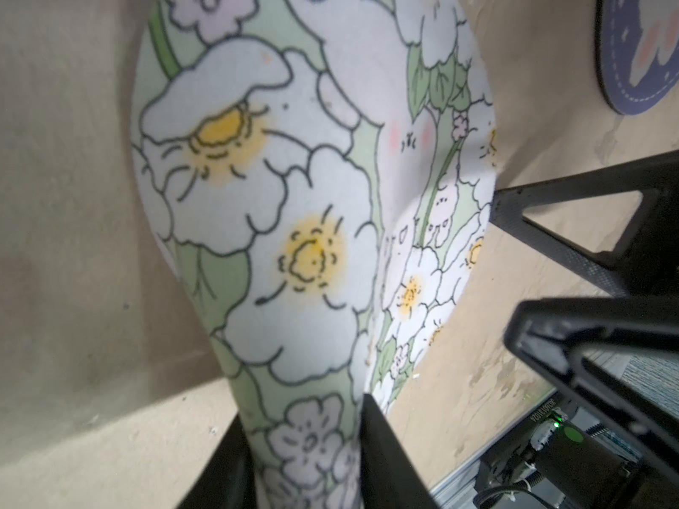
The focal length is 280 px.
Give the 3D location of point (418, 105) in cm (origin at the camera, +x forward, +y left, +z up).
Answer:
(9.0, -2.4, 4.4)

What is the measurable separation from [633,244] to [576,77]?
78mm

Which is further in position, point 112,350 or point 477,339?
point 477,339

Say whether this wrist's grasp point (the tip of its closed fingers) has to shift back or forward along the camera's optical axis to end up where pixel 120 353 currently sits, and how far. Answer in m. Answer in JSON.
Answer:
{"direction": "back", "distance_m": 0.018}

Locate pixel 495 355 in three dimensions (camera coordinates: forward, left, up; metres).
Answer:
(0.208, -0.109, -0.066)

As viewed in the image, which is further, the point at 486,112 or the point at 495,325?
the point at 495,325

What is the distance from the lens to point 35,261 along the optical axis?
0.203 feet

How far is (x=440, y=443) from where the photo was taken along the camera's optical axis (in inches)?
8.37

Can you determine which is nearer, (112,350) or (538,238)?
(112,350)

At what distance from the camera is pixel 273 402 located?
5.8 cm

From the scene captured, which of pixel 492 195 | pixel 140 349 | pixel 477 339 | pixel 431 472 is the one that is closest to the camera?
pixel 140 349

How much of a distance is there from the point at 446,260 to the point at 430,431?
0.414 ft

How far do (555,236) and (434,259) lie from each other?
0.070m

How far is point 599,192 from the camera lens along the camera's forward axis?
132 millimetres

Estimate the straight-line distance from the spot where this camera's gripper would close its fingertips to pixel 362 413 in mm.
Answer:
24

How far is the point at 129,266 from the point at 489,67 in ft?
0.456

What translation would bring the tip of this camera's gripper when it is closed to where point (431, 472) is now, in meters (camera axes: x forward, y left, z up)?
(0.126, -0.074, -0.105)

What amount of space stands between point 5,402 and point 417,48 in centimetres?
14.2

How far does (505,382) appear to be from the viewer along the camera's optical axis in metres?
0.237

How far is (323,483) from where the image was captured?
6.5cm

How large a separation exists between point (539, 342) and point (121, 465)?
13.1cm

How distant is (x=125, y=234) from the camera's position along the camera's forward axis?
0.069 meters

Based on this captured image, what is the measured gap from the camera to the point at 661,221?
12.3 cm

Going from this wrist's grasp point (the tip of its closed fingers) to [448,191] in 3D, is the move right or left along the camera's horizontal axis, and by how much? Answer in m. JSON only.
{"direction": "right", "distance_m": 0.050}

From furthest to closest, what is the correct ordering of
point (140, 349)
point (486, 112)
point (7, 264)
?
point (486, 112), point (140, 349), point (7, 264)

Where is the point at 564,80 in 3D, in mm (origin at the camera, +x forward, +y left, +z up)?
(139, -105, 77)

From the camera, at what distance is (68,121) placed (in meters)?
0.057
